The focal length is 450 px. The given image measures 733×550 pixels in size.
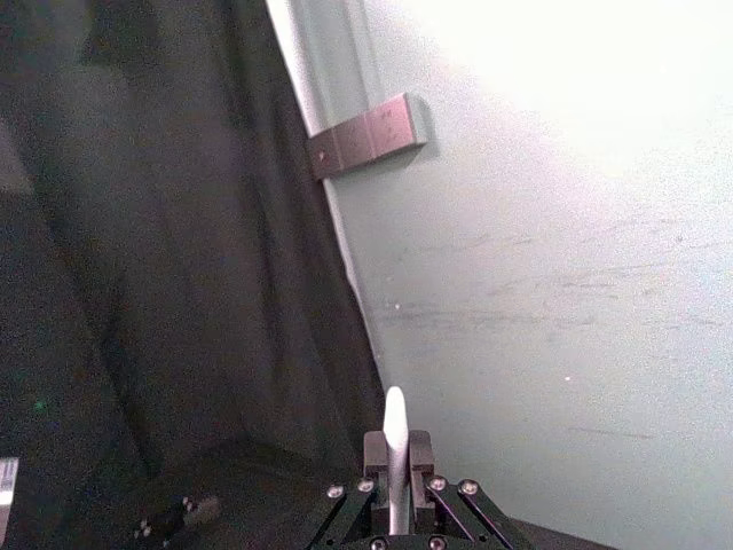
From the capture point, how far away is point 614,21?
0.588 metres

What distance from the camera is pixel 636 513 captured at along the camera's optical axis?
734mm

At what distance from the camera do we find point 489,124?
727 millimetres

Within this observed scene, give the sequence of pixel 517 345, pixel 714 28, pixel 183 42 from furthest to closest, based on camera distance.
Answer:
pixel 183 42, pixel 517 345, pixel 714 28

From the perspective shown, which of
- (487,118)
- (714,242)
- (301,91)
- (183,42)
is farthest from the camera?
(301,91)

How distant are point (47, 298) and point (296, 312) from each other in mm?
445

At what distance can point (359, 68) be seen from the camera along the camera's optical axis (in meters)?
0.856

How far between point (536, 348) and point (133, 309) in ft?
2.361

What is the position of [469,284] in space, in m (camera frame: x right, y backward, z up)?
(0.189, -0.827, -0.016)

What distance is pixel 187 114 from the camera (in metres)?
0.857

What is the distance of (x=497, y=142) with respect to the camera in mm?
726

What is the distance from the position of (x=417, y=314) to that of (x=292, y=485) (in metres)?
0.398

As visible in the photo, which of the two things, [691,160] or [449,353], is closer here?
[691,160]

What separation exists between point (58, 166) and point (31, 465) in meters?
0.486

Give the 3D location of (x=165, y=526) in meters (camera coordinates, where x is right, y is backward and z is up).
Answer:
(-0.197, -0.438, -0.246)

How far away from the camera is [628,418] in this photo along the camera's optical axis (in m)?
0.703

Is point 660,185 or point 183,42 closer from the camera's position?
point 660,185

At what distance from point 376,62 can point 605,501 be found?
874mm

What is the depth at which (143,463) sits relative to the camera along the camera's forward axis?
83.3 centimetres

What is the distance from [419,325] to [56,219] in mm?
678

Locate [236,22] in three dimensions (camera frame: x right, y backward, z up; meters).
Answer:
(-0.260, -0.900, 0.510)

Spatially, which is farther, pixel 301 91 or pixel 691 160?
pixel 301 91

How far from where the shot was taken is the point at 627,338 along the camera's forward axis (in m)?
0.675
